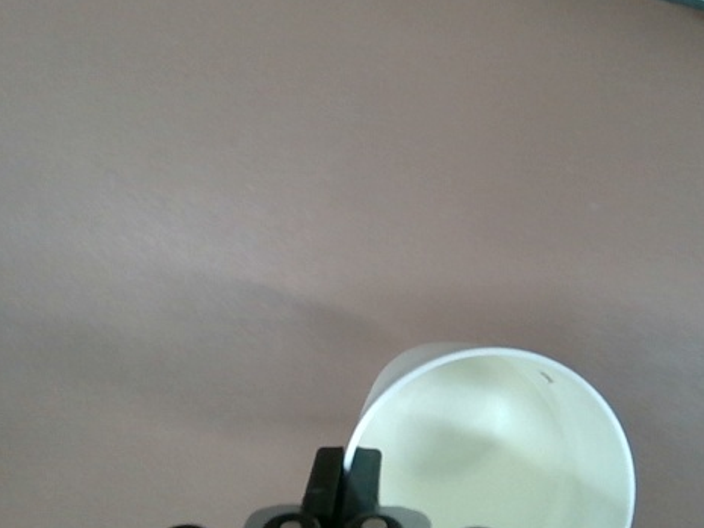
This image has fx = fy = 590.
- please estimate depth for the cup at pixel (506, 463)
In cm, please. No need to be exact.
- 20 cm
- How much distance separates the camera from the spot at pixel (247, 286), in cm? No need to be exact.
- 30 cm
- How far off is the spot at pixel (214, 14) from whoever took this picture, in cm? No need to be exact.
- 31 cm
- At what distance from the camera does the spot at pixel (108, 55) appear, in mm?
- 311 mm
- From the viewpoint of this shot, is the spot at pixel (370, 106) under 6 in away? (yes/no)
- no
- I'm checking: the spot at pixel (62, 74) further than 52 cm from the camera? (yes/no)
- no
